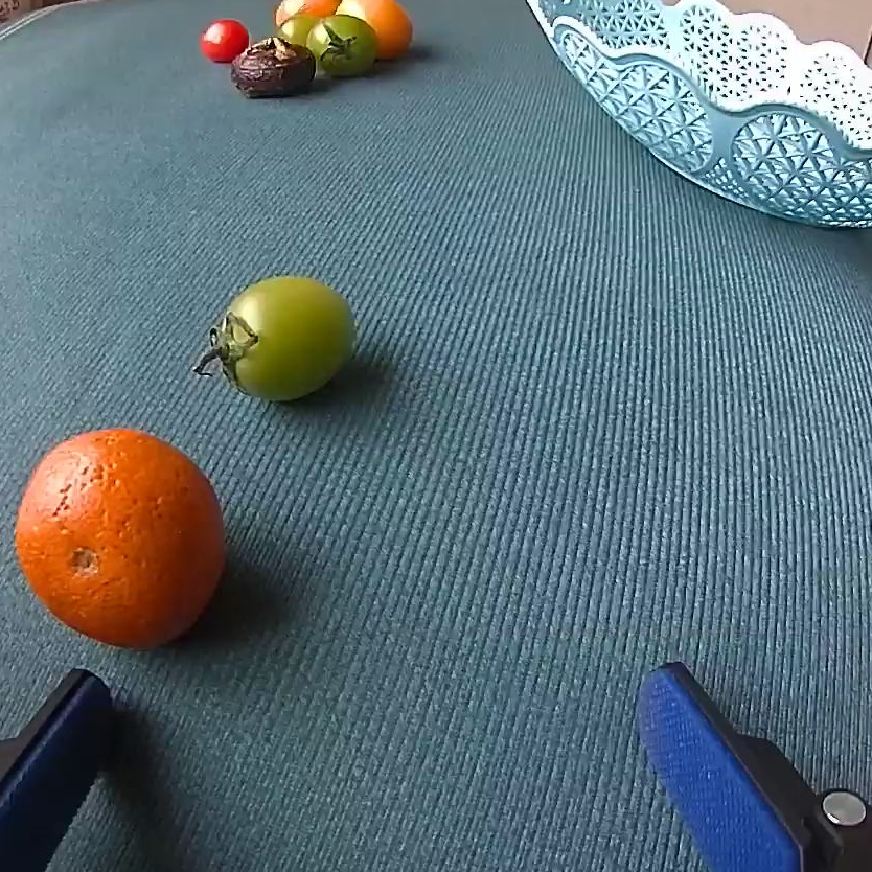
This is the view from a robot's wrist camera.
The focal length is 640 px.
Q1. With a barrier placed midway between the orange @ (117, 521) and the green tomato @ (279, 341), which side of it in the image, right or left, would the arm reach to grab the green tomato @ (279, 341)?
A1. right

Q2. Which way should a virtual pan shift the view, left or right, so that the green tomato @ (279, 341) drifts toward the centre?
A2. left

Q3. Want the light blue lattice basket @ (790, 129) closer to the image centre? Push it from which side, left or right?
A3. right

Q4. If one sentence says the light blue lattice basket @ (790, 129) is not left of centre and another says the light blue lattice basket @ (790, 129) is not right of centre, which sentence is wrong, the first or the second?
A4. the second

